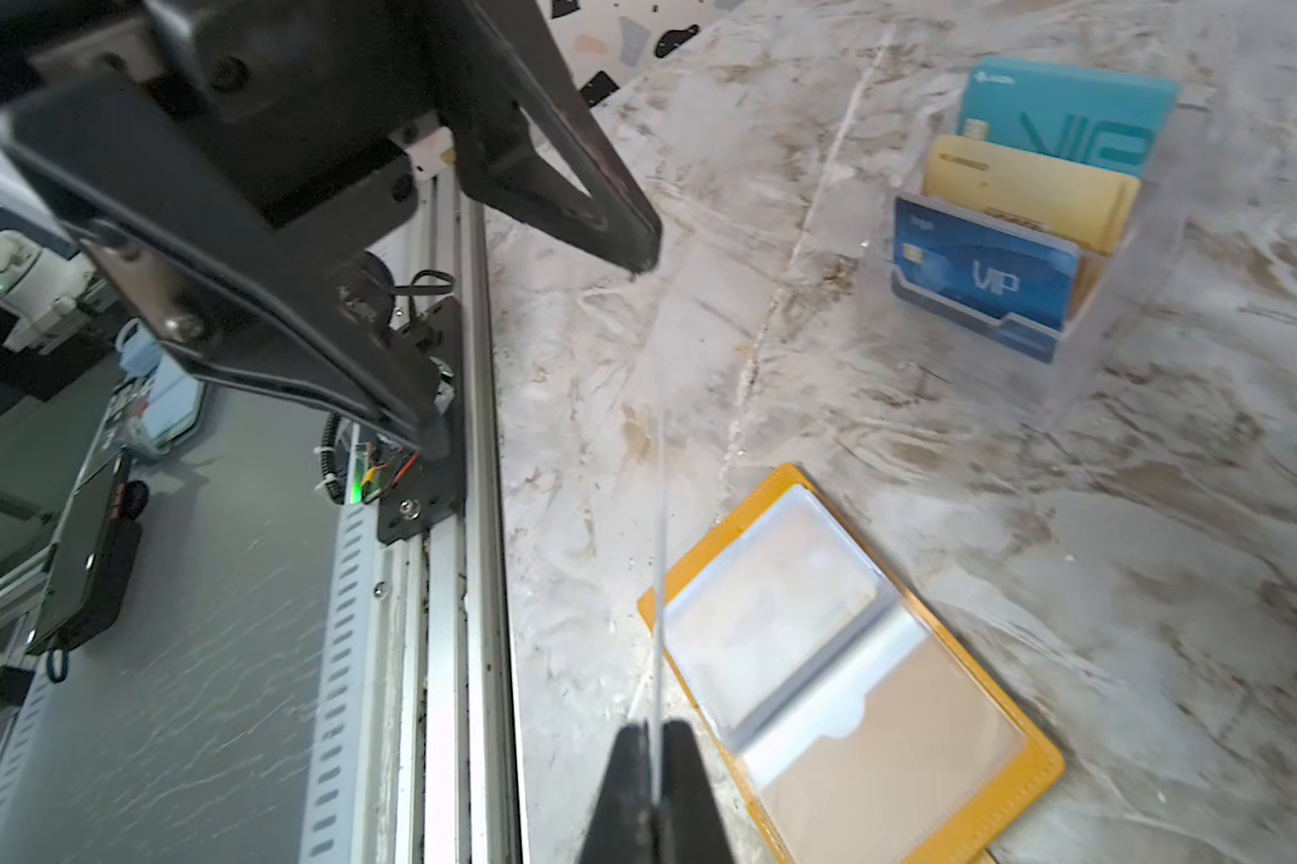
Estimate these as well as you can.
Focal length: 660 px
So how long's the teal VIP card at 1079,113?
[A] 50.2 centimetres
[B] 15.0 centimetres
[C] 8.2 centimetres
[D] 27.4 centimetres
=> [C] 8.2 centimetres
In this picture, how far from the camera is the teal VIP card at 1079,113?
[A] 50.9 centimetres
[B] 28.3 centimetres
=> [B] 28.3 centimetres
